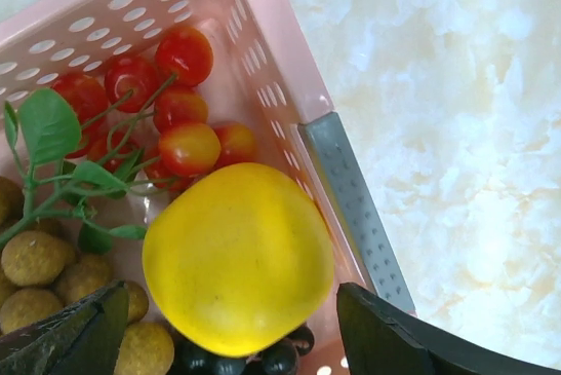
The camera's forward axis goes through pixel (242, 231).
What is the position of the red tomatoes expressed in the camera frame? Axes: x forward, y right, z up. Answer in meters.
(0.177, -0.026, 0.051)
What are the camera-frame x, y, z coordinates of the lemon, in meters? The axes are x forward, y right, z up.
(0.145, -0.001, -0.009)
